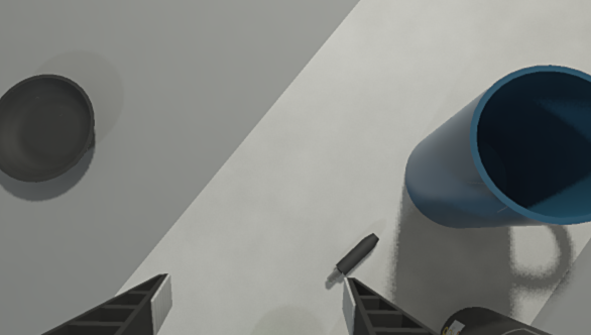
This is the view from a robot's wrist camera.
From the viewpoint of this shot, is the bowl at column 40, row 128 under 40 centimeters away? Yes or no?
yes

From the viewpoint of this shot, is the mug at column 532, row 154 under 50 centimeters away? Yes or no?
yes

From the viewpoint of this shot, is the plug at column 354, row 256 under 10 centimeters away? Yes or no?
no

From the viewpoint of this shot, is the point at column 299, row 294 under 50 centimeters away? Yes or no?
yes

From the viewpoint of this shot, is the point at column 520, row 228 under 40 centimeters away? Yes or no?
yes

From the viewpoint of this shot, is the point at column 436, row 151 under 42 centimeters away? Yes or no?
yes

